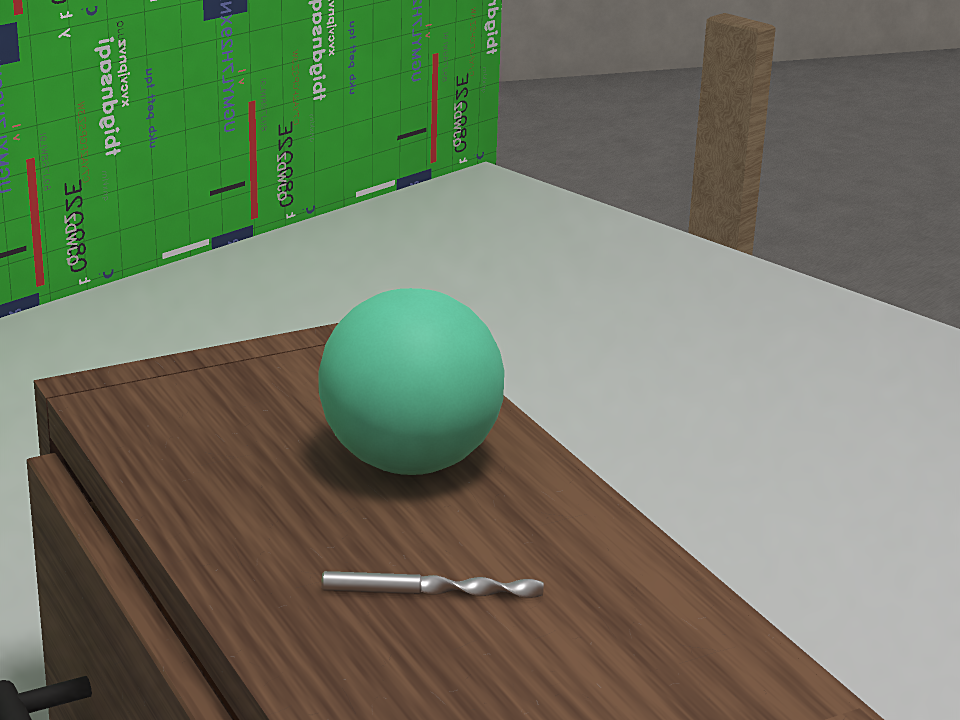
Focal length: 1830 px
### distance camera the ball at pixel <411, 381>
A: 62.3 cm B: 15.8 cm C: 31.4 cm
A

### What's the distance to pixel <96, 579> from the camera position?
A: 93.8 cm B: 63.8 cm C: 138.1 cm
B

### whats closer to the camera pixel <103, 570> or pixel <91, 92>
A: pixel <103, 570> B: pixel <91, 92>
A

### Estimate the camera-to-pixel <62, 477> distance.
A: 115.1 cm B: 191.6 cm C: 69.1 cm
C

